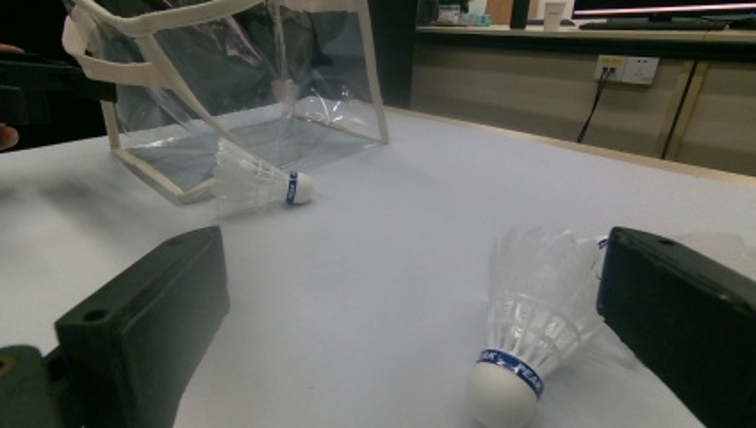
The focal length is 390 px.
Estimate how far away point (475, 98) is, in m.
1.589
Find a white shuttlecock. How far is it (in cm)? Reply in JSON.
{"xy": [544, 318], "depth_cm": 15.3}
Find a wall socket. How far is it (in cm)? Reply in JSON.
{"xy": [633, 68], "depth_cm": 121.6}
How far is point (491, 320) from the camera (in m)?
0.167
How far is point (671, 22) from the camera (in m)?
1.307
